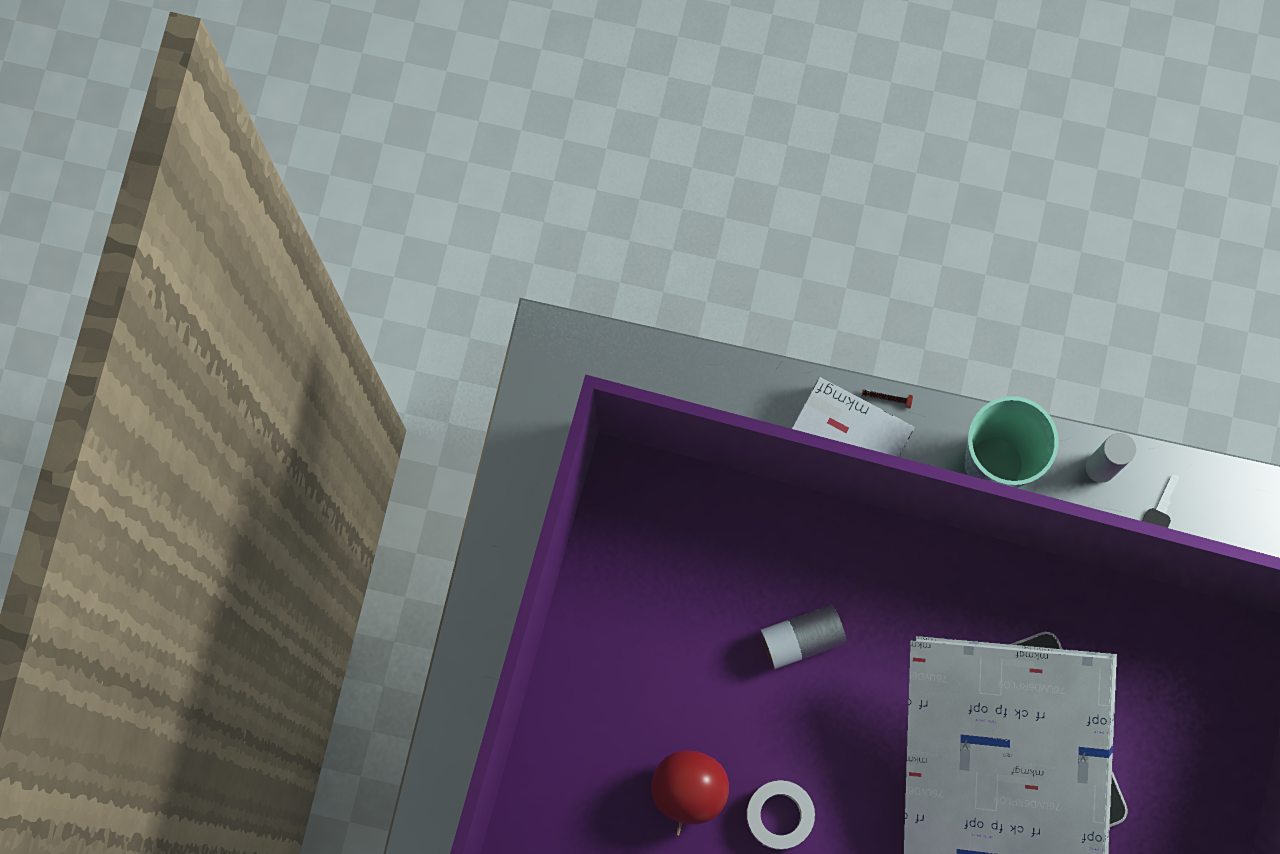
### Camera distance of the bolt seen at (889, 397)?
Approximately 6.4 ft.

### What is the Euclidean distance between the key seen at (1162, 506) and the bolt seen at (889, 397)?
Approximately 0.8 ft.

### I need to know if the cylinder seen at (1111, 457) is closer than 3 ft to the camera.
No.

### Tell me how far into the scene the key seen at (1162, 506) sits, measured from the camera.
Approximately 6.4 ft.

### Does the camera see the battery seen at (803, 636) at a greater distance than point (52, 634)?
Yes.

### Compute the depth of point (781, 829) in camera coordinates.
Approximately 6.2 ft.

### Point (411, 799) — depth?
Approximately 6.2 ft.

